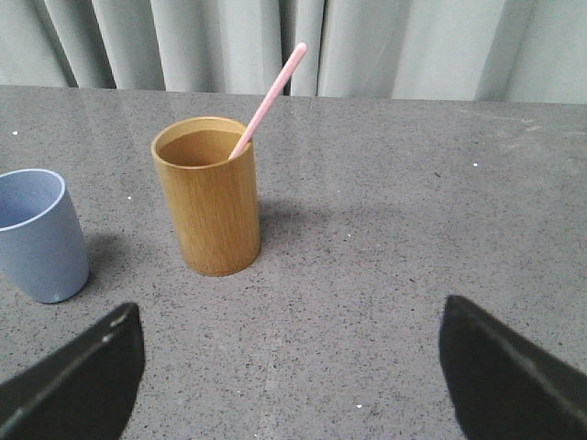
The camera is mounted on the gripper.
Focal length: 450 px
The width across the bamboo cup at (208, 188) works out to 0.076 m.
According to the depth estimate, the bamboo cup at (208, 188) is 0.354 m from the camera.
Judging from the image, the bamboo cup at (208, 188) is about 0.146 m long.
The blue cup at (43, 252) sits 0.361 m from the camera.
